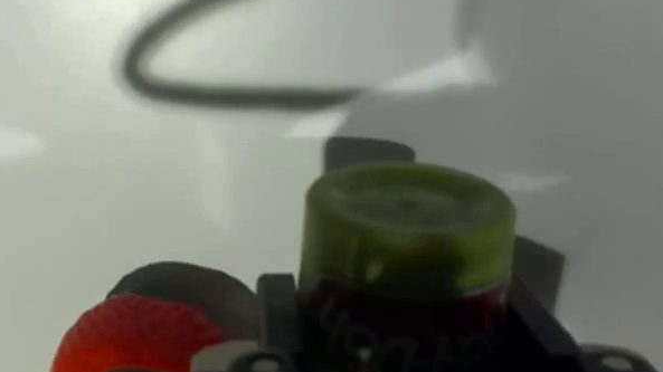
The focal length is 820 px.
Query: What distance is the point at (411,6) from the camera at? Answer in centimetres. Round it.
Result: Roughly 18 centimetres from the viewpoint.
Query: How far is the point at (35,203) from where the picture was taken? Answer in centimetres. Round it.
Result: I'd say 21 centimetres.
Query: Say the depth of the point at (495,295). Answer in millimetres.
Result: 146 millimetres.
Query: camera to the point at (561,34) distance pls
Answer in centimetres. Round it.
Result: Estimated at 18 centimetres.
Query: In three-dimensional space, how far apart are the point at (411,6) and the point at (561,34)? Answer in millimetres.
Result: Just about 32 millimetres.
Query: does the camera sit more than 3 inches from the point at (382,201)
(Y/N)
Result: Y.
